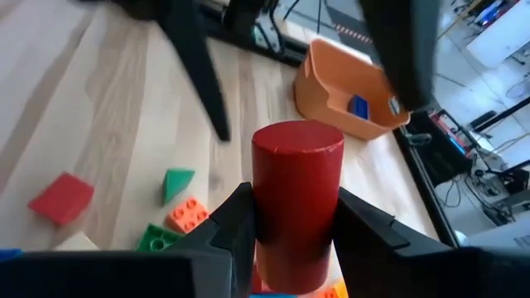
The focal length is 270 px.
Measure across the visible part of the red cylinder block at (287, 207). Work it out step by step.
Actual size ≈ 2.5 cm
Edges: (257, 207), (335, 207)
Apparent size = 335 − 257 = 78 px
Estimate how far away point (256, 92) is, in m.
0.45
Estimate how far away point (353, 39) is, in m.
3.07
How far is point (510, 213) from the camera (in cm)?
244.0
